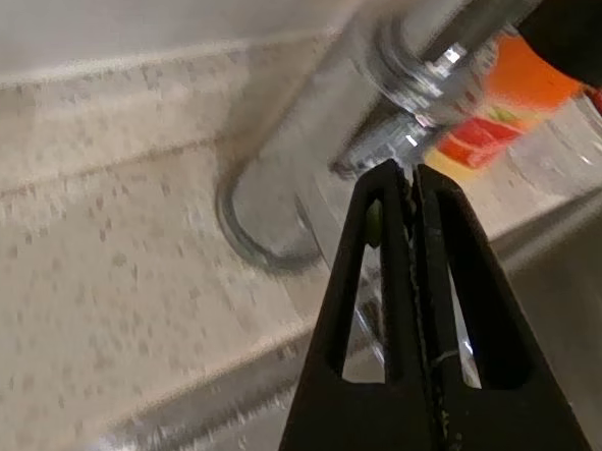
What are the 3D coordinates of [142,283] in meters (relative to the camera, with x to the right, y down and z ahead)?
(-0.058, 0.021, 0.246)

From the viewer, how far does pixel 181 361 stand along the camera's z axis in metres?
0.240

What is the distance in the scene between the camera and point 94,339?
0.230 meters

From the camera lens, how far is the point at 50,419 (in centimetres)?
21.3

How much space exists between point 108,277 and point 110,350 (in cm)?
2.7

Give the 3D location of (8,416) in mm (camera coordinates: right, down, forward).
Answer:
(-90, 59, 208)

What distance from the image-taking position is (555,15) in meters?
0.224

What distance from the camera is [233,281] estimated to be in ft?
0.868

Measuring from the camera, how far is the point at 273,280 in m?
0.272

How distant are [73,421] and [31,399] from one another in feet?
0.049

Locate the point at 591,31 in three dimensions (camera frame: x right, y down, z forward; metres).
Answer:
(0.103, -0.069, 0.222)

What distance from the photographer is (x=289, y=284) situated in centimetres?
27.4

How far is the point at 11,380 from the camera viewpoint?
0.213 m

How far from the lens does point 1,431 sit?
20.6 cm
